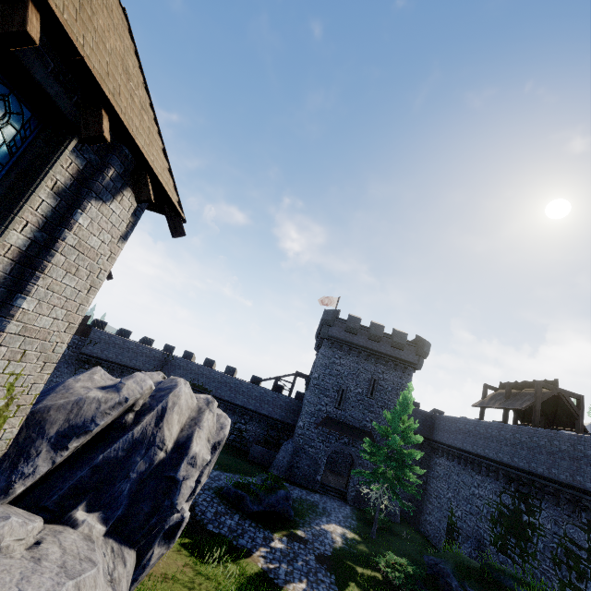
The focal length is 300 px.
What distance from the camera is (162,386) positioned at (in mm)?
8336

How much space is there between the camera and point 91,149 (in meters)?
4.75

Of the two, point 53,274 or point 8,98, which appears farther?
point 53,274

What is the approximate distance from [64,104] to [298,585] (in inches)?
677

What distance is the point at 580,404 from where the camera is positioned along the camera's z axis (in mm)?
20062

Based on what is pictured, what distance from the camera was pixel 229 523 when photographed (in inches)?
593

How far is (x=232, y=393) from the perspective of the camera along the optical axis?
3316cm

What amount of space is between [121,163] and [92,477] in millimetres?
6042

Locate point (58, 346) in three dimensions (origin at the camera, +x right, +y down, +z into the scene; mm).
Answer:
(-4261, 922, 5316)

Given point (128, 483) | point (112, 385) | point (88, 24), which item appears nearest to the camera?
point (88, 24)

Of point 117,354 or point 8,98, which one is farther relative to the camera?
point 117,354

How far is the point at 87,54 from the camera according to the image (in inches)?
154

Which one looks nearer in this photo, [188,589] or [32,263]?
[32,263]

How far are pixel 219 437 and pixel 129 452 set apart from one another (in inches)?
112

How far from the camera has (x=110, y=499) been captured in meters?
5.84

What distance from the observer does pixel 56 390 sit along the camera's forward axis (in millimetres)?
6223

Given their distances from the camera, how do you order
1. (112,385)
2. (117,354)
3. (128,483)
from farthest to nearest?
(117,354) > (112,385) > (128,483)

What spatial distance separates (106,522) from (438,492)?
30.8 m

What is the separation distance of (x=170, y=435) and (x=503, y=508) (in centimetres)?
2342

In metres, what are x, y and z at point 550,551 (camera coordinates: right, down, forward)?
(13.51, 13.56, 15.64)

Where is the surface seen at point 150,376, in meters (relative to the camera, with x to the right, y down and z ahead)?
(-4.52, 2.51, 9.19)

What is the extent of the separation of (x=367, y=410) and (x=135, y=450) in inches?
1063

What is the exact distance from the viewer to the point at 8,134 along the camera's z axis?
3768mm
